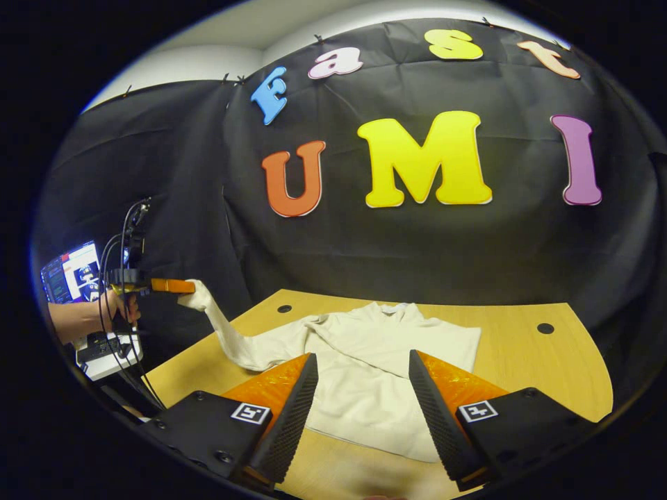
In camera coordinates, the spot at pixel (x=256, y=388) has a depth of 95 mm.
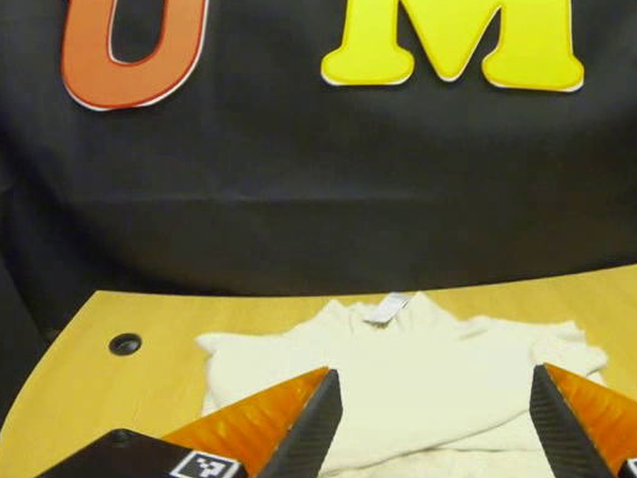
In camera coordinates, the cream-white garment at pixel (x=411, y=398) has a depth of 367 mm.
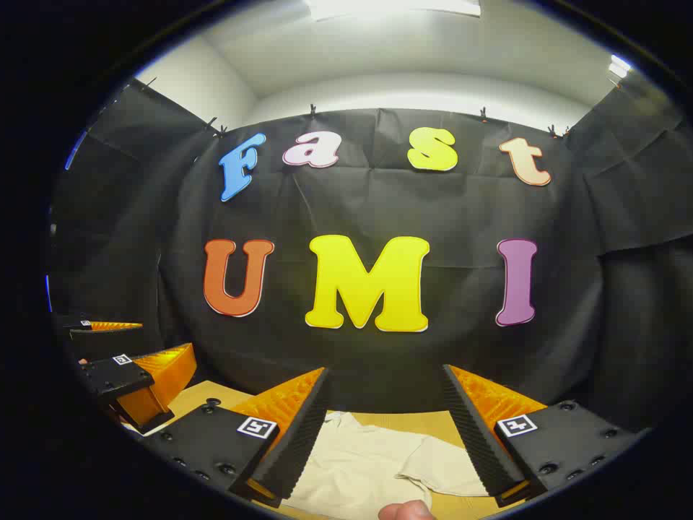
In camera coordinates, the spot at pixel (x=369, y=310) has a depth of 639 mm.
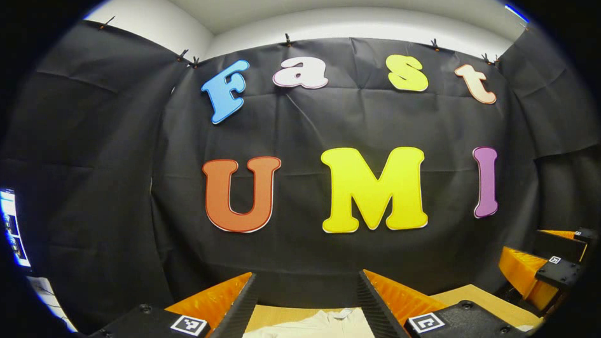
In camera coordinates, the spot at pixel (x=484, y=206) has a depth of 470 mm.
